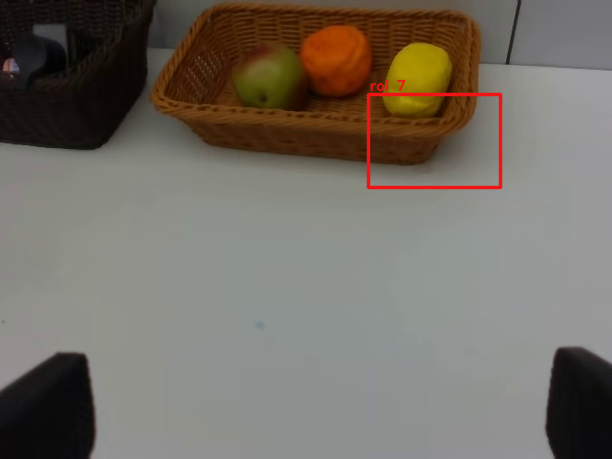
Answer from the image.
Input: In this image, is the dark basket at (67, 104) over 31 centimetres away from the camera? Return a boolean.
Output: true
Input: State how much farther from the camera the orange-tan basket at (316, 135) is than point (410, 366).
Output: 11.5 centimetres
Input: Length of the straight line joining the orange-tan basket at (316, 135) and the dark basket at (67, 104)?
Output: 22.9 centimetres
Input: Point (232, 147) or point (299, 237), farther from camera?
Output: point (232, 147)
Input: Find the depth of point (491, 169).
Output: 53.6 centimetres
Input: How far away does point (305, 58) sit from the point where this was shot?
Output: 57.5 centimetres
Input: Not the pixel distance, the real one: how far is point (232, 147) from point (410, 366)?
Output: 29.2 centimetres
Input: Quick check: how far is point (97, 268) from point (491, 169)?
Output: 36.4 centimetres
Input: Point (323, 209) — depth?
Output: 52.1 centimetres
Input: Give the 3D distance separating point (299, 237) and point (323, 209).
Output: 4.0 centimetres
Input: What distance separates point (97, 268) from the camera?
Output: 49.7 centimetres
